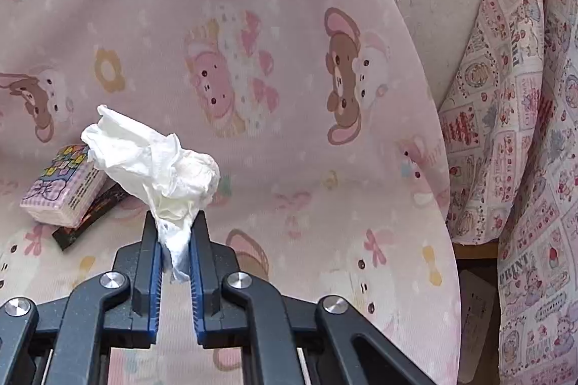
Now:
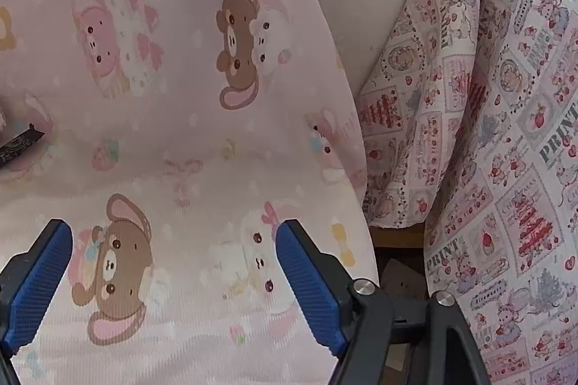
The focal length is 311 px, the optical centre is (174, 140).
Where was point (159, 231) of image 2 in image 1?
[275, 262]
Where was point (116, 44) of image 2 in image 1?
[231, 87]
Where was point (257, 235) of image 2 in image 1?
[361, 262]
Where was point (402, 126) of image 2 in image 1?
[479, 143]
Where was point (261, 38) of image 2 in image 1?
[362, 74]
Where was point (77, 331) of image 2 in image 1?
[203, 359]
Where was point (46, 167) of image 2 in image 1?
hidden
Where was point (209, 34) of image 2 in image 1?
[320, 77]
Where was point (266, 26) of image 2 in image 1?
[366, 63]
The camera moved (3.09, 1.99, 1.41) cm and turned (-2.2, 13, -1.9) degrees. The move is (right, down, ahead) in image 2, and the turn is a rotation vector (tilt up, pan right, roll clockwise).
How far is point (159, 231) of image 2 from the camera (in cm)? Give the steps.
Same point in image 1: (275, 262)
Lens distortion: too large to triangulate
Depth by eye ≈ 19.4 cm
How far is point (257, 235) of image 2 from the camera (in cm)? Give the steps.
Same point in image 1: (361, 262)
Lens distortion: too large to triangulate
Depth by eye ≈ 19.4 cm
